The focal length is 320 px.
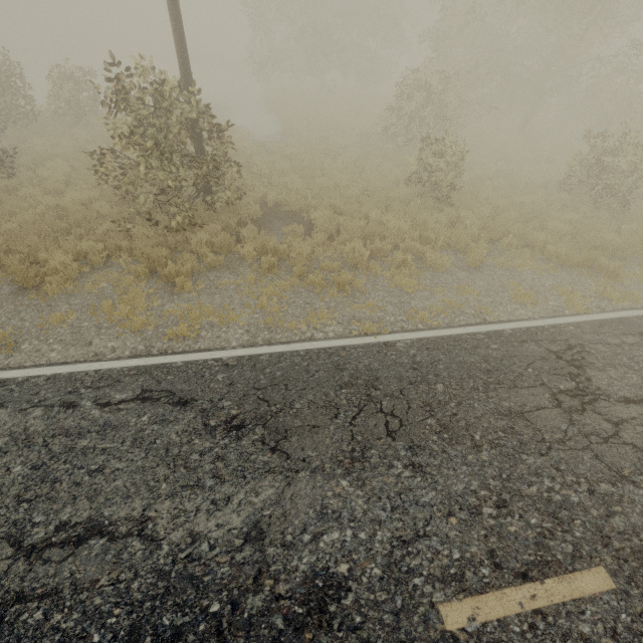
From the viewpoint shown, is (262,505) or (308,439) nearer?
(262,505)

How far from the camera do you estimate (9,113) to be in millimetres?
14484

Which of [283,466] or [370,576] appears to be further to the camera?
[283,466]

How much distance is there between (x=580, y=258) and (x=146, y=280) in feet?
34.2

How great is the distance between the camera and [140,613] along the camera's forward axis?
2.82 metres

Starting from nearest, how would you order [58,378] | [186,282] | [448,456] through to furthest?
[448,456] < [58,378] < [186,282]

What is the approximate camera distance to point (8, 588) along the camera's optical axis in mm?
2910

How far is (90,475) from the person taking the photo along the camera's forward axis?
369 centimetres

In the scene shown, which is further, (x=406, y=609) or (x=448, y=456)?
(x=448, y=456)

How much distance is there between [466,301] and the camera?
271 inches

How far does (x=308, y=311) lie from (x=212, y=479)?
3492mm

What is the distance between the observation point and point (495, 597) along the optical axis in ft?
9.82

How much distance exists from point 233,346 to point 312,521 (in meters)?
3.11

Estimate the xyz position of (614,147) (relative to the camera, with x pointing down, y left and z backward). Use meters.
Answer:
(-5.77, -9.69, -10.64)

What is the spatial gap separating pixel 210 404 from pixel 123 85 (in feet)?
22.0

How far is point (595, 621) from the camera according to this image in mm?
2898

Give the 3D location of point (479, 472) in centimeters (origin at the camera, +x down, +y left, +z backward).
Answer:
(182, -191, -388)

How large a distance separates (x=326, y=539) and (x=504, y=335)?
15.2 feet

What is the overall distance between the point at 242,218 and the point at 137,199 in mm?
2923

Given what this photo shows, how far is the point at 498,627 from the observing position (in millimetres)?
2840

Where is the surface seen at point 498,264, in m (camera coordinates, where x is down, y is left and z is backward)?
(-1.43, -4.48, -8.12)

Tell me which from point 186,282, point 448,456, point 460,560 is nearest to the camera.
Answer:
point 460,560

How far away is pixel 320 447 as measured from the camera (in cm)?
405
